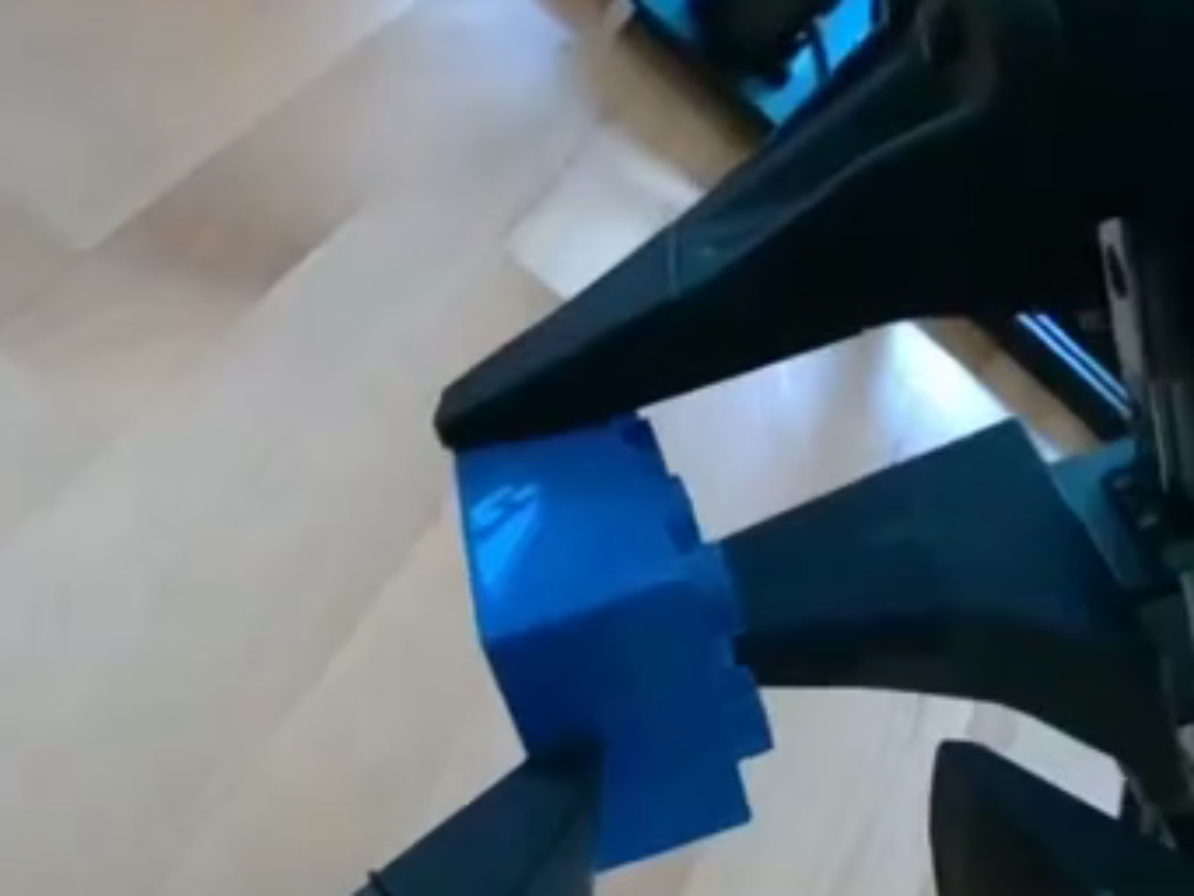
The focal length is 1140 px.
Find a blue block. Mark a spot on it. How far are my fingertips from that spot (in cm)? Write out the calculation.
Where the fingertips would meet: pixel (752, 804), depth ≈ 11.0 cm
Blue block: pixel (593, 572), depth ≈ 11.4 cm
Ahead = object depth − fingertip depth = 11.4 − 11.0 = 0.4 cm
Right of the fingertips ≈ -1.5 cm
Down from the fingertips ≈ -2.2 cm
Total distance = √(ahead² + right² + down²) = √(0.4² + (-1.5)² + (-2.2)²) = 2.7 cm
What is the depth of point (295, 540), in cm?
36.9
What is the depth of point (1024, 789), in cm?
9.3
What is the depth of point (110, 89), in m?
0.397
